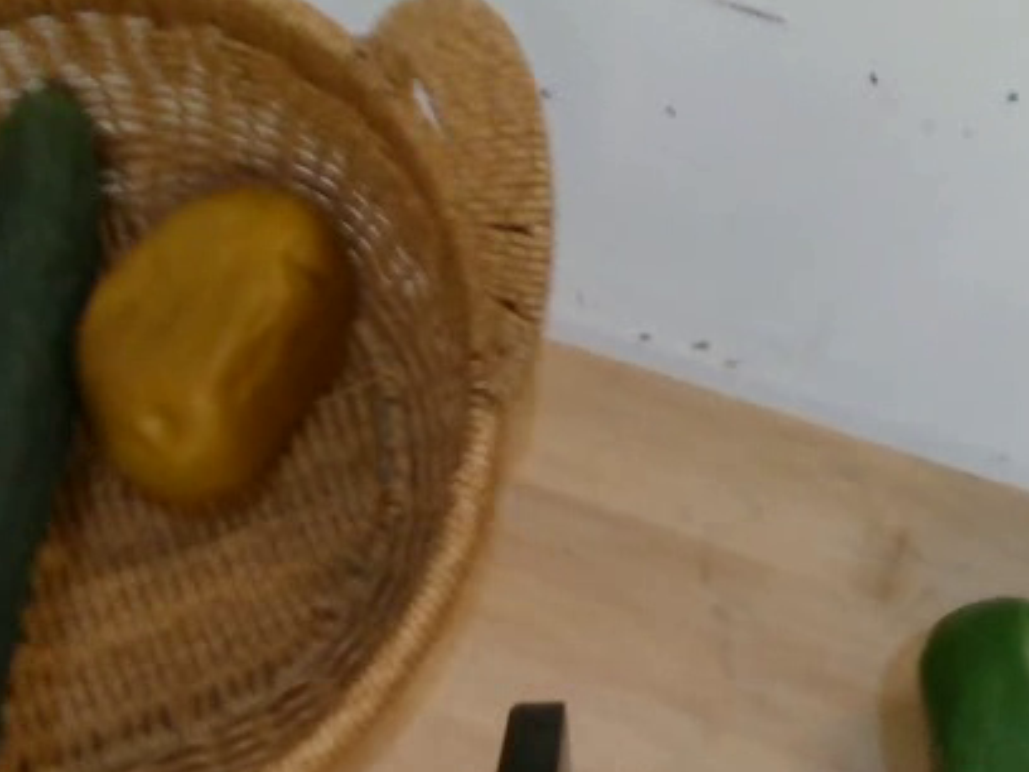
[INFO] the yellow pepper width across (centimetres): 6.5
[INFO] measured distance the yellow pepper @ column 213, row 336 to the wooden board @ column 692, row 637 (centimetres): 15.4
